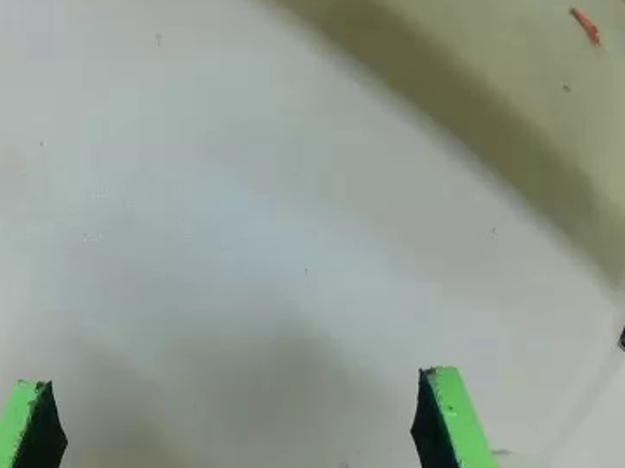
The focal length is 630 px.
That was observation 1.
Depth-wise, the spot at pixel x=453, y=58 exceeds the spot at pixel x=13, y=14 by 4.9 cm.
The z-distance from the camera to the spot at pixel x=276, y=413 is 24.8 cm.
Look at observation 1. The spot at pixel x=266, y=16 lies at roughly 25.7 cm from the camera.
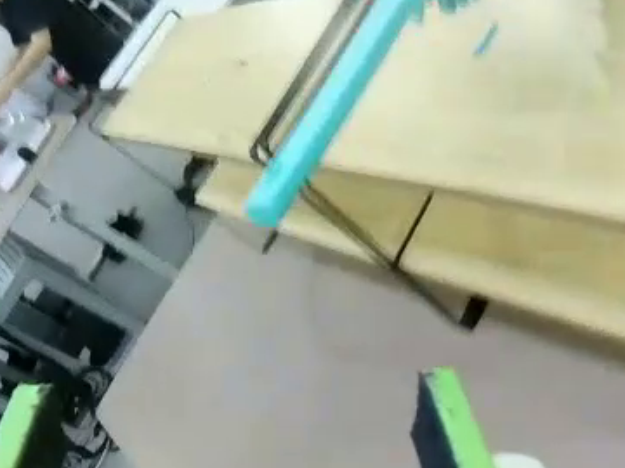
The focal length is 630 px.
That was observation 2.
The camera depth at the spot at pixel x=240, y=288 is 99.7 cm.
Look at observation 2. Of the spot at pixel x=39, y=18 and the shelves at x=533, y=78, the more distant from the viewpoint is the spot at pixel x=39, y=18.
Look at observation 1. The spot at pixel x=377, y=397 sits 25.9 cm from the camera.
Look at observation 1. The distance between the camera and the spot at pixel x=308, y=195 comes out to 25.6 cm.
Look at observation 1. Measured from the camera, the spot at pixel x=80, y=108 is 23.5 cm away.
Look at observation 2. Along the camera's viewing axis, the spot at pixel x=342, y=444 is 72.3 cm out.
